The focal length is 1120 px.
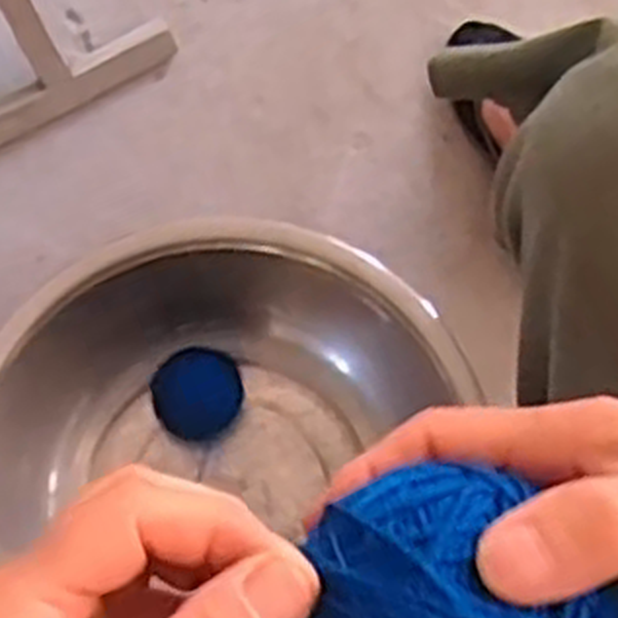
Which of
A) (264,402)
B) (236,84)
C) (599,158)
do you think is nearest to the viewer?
(599,158)

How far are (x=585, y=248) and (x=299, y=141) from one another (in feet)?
1.723

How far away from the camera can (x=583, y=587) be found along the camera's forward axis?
24.3 cm

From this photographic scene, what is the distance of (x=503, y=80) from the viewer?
21.17 inches

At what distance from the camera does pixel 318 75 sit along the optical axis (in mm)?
919

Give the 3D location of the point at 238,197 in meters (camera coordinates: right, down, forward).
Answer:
(-0.055, -0.087, 0.875)

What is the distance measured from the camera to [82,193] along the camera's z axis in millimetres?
877

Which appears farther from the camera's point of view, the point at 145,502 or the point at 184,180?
the point at 184,180

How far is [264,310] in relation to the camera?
2.698ft

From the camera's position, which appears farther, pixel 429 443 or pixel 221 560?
pixel 429 443

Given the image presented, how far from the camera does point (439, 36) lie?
92.5 cm

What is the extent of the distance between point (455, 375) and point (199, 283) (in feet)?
0.680

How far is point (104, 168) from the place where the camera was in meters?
0.881

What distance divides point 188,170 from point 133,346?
0.511 ft

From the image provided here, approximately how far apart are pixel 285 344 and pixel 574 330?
0.431 meters

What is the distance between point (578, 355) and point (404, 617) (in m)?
0.186

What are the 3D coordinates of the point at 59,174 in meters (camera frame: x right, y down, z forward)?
(-0.199, -0.107, 0.882)

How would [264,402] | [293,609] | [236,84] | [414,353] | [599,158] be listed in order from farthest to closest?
[236,84] > [264,402] > [414,353] > [599,158] > [293,609]

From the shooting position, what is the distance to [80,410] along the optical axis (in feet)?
2.540

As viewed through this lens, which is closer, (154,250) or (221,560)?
(221,560)

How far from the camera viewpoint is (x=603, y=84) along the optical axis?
0.407m

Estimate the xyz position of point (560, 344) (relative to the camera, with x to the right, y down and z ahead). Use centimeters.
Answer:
(9.1, 1.3, 41.4)

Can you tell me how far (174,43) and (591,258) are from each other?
592 millimetres
